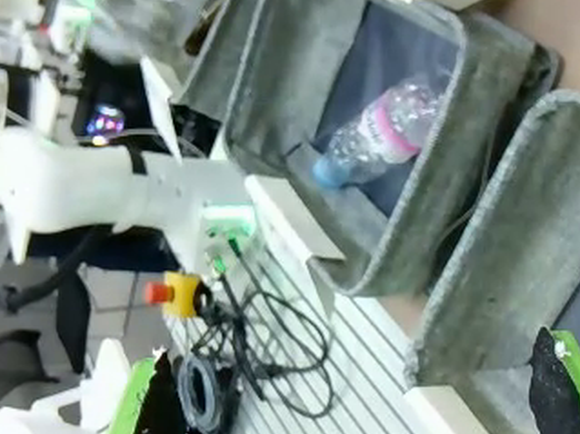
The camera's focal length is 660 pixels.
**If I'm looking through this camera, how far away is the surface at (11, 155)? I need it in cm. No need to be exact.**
Maybe 83 centimeters.

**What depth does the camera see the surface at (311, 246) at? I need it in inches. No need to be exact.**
Its depth is about 21 inches.

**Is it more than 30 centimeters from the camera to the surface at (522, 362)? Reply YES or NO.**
YES

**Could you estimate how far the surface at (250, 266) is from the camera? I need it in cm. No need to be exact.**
100 centimeters or so.

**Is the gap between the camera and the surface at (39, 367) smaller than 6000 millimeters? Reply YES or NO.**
YES

